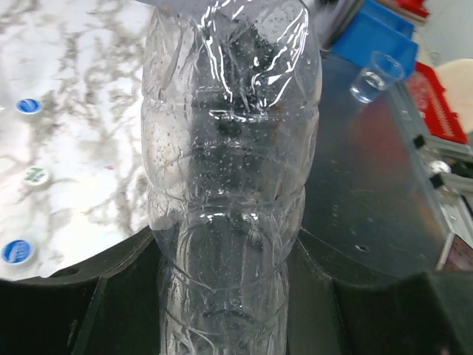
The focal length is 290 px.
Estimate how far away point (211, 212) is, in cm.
9.5
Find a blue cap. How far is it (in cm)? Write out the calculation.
Pixel: (18, 251)
Endpoints: (17, 239), (17, 265)
Apparent size = 265 - 239 = 26 px
Actual size ≈ 2.6 cm
Depth = focal length × actual size / apparent size = 290 × 2.6 / 26 = 29.0 cm
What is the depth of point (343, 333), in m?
0.06
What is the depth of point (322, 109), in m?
0.64
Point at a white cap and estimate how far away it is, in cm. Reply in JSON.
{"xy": [37, 177], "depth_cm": 35.3}
